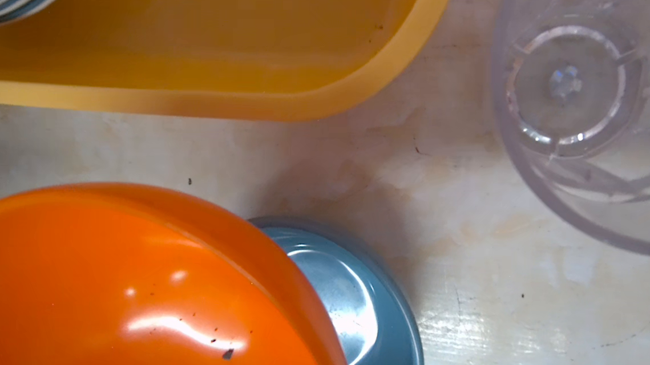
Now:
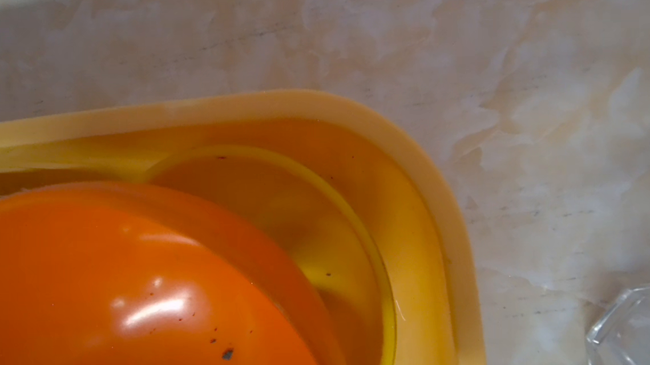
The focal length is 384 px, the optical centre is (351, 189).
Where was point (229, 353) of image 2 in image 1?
moved
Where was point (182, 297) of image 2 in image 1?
moved
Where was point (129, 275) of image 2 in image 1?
moved
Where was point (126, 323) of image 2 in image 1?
moved
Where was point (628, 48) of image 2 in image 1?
out of view
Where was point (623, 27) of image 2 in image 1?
out of view
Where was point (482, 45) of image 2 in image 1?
out of view
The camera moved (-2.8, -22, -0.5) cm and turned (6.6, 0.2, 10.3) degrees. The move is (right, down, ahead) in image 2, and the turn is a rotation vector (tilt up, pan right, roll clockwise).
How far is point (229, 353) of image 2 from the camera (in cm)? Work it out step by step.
In image 1: it moved, so can't triangulate
Depth by eye ≈ 12.6 cm
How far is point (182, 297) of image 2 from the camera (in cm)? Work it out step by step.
In image 1: it moved, so can't triangulate
Depth by eye ≈ 12.4 cm
